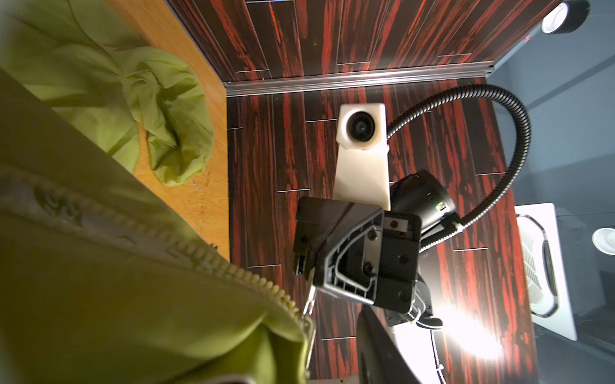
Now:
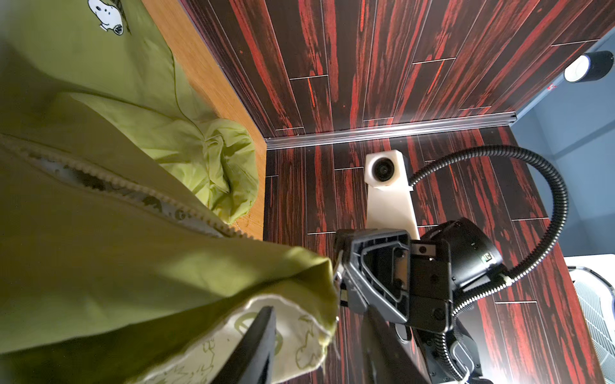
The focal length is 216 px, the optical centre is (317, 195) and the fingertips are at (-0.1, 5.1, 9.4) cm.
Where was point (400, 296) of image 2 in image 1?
[370, 283]
